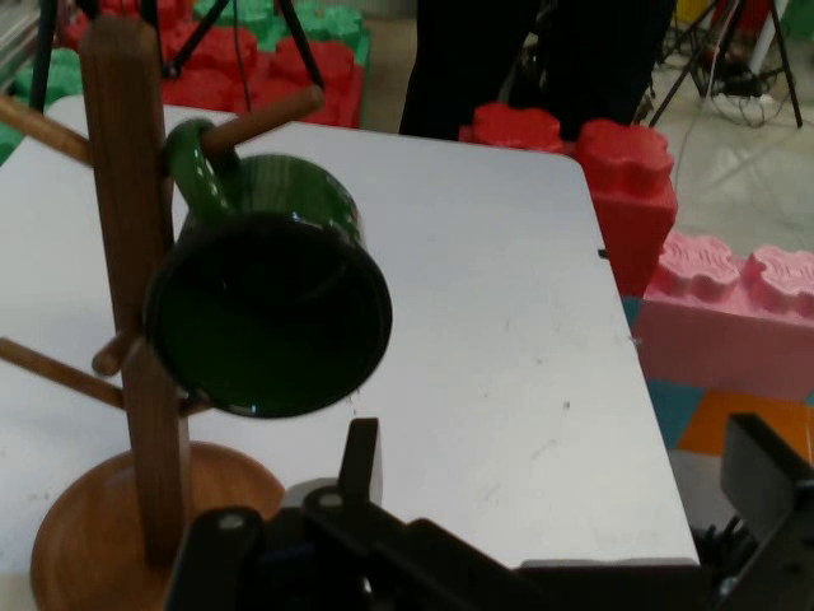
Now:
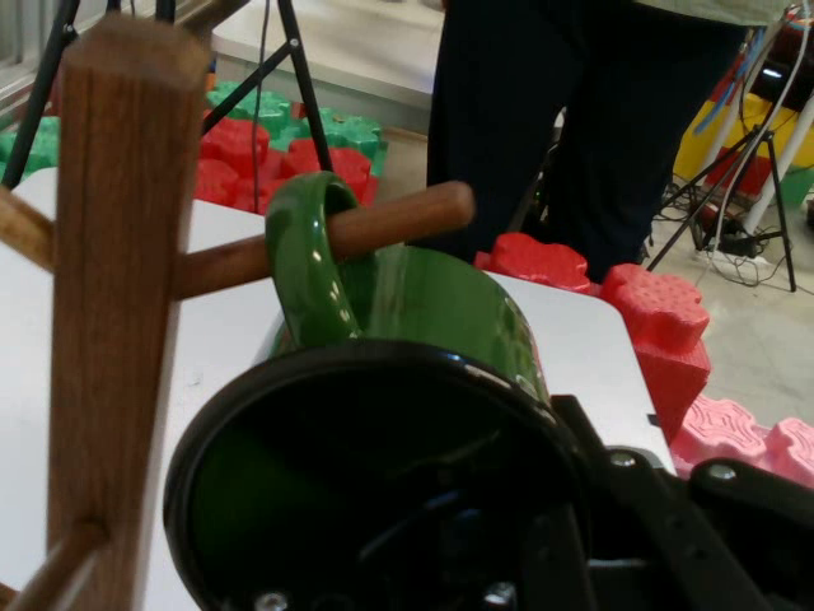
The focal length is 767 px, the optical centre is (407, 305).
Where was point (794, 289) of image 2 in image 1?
[800, 125]
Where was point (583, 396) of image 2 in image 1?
[542, 240]
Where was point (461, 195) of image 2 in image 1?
[315, 95]
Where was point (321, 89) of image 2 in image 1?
out of view
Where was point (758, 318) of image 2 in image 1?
[763, 158]
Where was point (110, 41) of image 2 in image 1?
[101, 36]
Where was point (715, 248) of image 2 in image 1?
[719, 92]
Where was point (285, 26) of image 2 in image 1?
out of view
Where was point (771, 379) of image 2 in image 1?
[774, 216]
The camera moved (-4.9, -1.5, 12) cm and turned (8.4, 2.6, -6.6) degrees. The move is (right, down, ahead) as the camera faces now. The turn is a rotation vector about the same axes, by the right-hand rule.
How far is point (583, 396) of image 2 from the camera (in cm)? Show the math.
Match in image 1: (542, 240)
Lens distortion: small
With the camera's turn undone = (542, 240) rotated by (-8.4, -2.6, 6.6) degrees = (506, 366)
Parallax in x = 506 - 583 = -77 px
Pixels from centre = 506 - 407 = 99 px
Depth = (focal length × move right - pixels from centre × move ahead) / parallax = (767 × (-4.9) - 99 × 12) / (-77) = (-3758.3 - 1188) / (-77) = -4946.3 / (-77) = 64.2 cm
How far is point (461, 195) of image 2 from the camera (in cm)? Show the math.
Match in image 1: (315, 95)
Lens distortion: small
With the camera's turn undone = (315, 95) rotated by (-8.4, -2.6, 6.6) degrees = (301, 200)
Parallax in x = 301 - 461 = -160 px
Pixels from centre = 301 - 407 = -106 px
Depth = (focal length × move right - pixels from centre × move ahead) / parallax = (767 × (-4.9) - (-106) × 12) / (-160) = (-3758.3 - (-1272)) / (-160) = -2486.3 / (-160) = 15.5 cm
